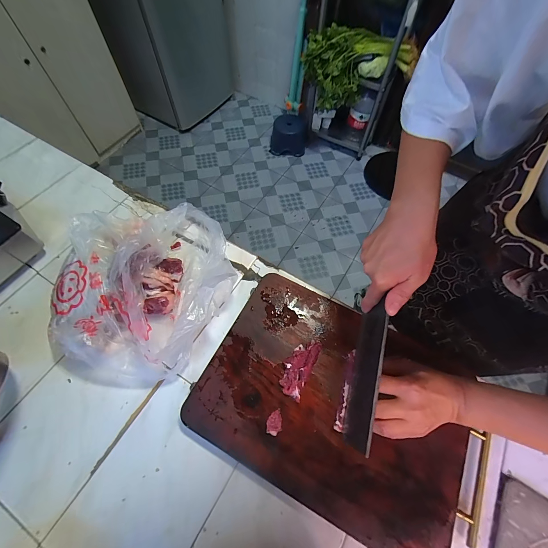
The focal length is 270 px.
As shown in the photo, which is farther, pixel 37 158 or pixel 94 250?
pixel 37 158

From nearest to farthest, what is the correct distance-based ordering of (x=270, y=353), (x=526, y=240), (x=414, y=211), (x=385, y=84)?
(x=526, y=240)
(x=414, y=211)
(x=270, y=353)
(x=385, y=84)

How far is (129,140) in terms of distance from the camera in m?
1.585

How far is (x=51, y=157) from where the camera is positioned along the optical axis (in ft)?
1.971

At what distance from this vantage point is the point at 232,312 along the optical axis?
0.449 meters

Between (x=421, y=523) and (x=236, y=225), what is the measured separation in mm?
1251

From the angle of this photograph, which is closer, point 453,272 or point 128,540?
point 128,540

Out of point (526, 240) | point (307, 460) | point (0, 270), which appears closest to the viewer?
point (526, 240)

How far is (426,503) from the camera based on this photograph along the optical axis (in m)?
0.321

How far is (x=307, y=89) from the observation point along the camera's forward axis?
5.271 feet

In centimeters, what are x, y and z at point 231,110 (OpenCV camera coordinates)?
(-29.0, -110.7, 182.2)

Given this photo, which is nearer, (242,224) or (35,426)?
(35,426)

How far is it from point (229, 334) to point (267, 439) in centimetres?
14.7

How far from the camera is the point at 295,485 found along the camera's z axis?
324 mm

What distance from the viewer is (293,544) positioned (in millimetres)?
316

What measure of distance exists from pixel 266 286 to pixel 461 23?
36.0 centimetres

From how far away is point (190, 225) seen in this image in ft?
1.724

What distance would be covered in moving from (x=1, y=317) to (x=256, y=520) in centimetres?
47.9

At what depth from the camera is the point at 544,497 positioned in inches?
13.37

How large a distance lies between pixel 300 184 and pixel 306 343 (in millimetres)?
1278

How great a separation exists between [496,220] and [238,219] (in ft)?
4.049

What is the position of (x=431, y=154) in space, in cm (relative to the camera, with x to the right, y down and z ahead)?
(18.2, -13.9, 31.2)

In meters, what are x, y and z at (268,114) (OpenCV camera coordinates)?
(-0.037, -1.060, 1.791)
